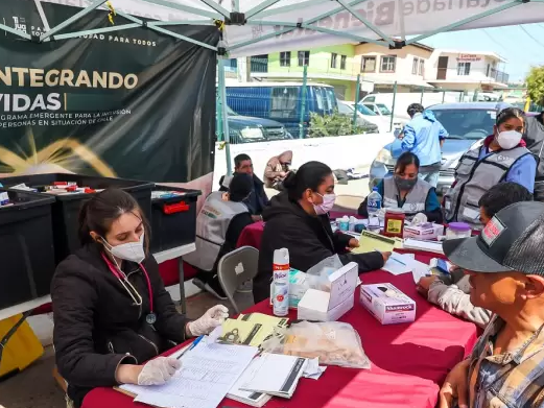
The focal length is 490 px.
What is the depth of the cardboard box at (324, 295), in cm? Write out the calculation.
Endpoints: (298, 302), (353, 302)
True size ~ 25.1 cm
Apparent size = 353 - 298 = 55 px
Depth = focal length * true size / apparent size = 490 * 25.1 / 55 = 223.6 cm
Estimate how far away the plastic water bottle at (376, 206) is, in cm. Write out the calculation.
Endpoints: (375, 190), (375, 222)
True size ~ 30.2 cm
Apparent size = 222 - 190 = 32 px
Depth = focal length * true size / apparent size = 490 * 30.2 / 32 = 462.4 cm
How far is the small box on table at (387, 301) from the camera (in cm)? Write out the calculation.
Endpoints: (360, 301), (415, 301)
True size ~ 25.8 cm
Apparent size = 415 - 360 = 55 px
Depth = focal length * true size / apparent size = 490 * 25.8 / 55 = 229.9 cm
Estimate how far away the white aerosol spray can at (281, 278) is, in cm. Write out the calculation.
Endpoints: (281, 248), (279, 316)
True size ~ 32.0 cm
Apparent size = sqrt((281 - 279)**2 + (316 - 248)**2) = 68 px
Depth = focal length * true size / apparent size = 490 * 32.0 / 68 = 230.6 cm
